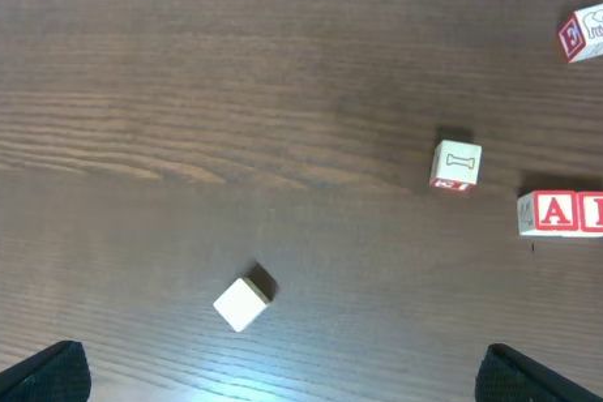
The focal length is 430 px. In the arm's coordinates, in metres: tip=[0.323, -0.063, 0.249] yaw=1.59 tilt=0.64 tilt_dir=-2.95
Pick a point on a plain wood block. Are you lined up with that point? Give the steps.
Plain wood block: at (242, 303)
Going straight down, the gripper lands at: (316, 308)
Offset right in the image ≈ -0.056 m
Offset up in the image ≈ 0.005 m
Image right, in the arm's axes = (cos(yaw), sin(yaw)) = (cos(1.59), sin(1.59)) = (-0.019, 1.000)
Image up, in the arm's axes = (-sin(yaw), cos(yaw)) = (-1.000, -0.019)
Move = offset right * image right + offset up * image up = -0.056 * (-0.019, 1.000) + 0.005 * (-1.000, -0.019) = (-0.004, -0.056) m
Target = tip + move = (0.323, -0.063) + (-0.004, -0.056) = (0.319, -0.119) m
Distance to move = sqrt((-0.004)^2 + (-0.056)^2) = 0.056 m
Lined up (within 0.02 m)? 0.056 >= 0.02, so no
